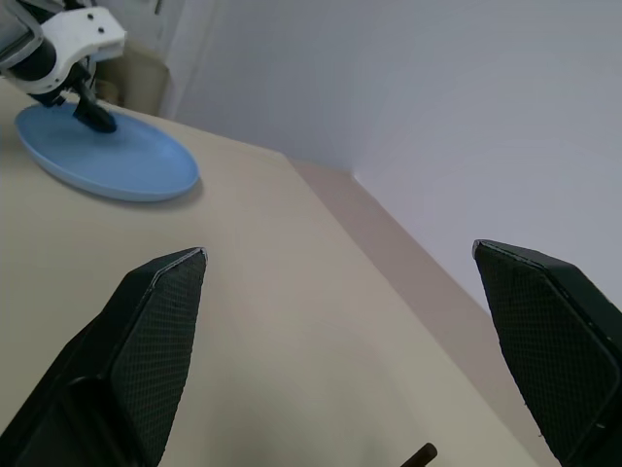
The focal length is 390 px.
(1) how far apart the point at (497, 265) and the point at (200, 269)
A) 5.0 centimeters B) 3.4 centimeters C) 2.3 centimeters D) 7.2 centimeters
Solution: D)
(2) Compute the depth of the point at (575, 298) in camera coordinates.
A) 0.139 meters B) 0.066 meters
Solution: B)
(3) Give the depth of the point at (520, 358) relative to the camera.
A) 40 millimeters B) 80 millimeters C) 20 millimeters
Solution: B)
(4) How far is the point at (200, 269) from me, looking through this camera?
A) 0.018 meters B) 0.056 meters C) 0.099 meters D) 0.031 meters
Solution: C)
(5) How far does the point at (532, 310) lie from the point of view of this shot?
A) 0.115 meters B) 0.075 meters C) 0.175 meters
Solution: B)
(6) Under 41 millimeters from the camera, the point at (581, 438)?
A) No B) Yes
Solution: A)
